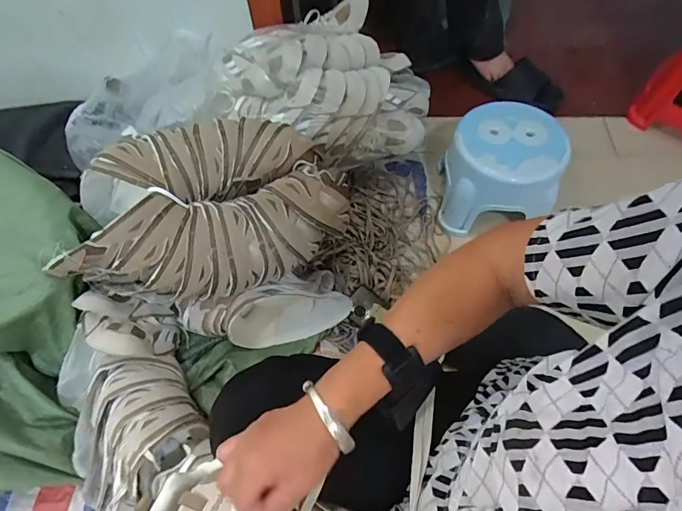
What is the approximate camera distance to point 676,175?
115.7 centimetres

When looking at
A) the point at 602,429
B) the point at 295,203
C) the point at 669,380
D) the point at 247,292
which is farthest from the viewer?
the point at 247,292

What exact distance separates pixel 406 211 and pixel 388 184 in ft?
0.326

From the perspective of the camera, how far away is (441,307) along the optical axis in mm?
337

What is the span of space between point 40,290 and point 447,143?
3.508 ft

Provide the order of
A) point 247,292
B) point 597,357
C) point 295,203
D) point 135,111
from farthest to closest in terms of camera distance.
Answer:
point 135,111 > point 247,292 > point 295,203 > point 597,357

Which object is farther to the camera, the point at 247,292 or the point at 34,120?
the point at 34,120

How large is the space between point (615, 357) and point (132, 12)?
1.197 metres

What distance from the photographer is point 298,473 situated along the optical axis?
32.6cm

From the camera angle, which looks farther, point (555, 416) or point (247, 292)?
point (247, 292)

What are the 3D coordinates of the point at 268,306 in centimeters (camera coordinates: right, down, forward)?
(-15.3, 10.8, 87.8)

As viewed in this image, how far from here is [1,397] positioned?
0.715 meters

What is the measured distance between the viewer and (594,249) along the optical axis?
258mm

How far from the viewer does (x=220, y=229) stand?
2.220 feet

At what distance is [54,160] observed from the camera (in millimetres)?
1103

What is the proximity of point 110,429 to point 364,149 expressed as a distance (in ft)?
2.404

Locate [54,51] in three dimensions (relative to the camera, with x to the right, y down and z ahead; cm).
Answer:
(-75.2, -53.4, 109.2)

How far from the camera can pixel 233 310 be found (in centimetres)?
78.1

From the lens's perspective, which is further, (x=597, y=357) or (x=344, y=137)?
(x=344, y=137)

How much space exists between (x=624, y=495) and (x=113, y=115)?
1.318 m

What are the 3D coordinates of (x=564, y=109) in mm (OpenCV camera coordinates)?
(681, -444, 1269)

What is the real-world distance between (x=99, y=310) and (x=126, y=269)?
0.404 feet

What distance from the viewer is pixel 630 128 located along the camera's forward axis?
1.149m
